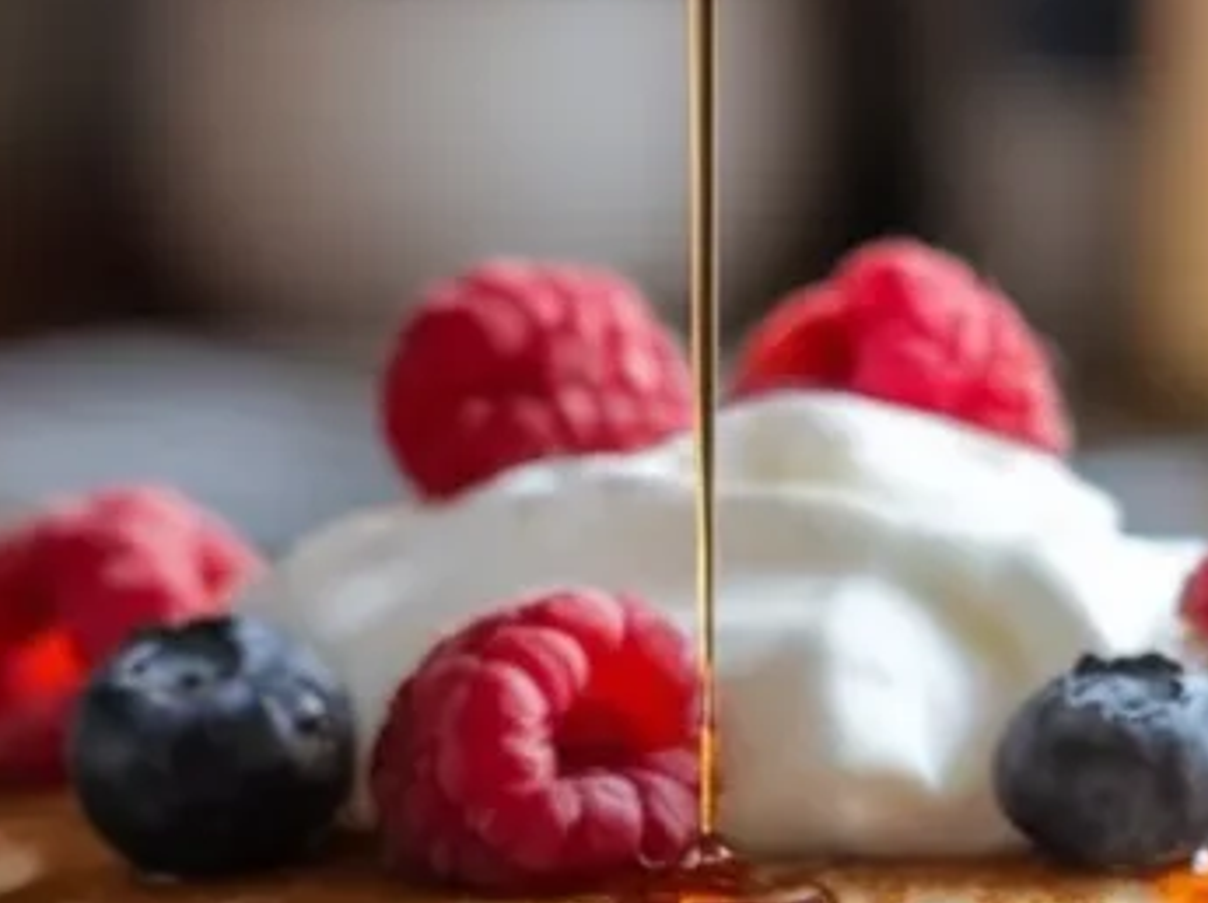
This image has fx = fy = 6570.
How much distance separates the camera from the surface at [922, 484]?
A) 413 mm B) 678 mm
A
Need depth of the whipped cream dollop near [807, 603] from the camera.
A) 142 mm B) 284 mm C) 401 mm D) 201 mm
C
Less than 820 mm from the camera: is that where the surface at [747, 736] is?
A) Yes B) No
A
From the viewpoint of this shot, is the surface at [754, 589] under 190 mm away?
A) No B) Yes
A
